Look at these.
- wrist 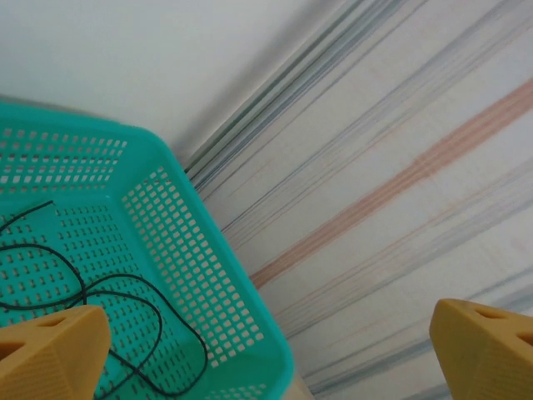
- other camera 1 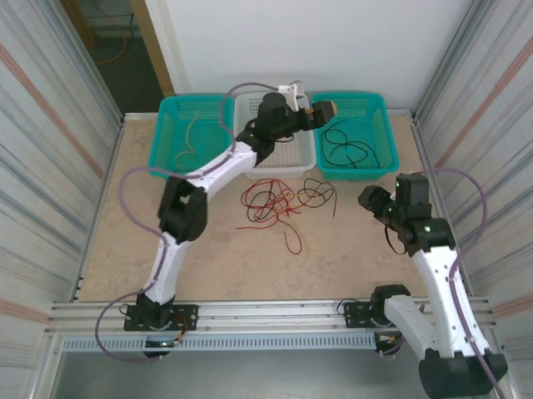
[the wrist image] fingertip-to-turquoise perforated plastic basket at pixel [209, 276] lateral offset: left 7 centimeters
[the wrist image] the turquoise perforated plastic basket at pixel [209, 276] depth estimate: 40 centimeters
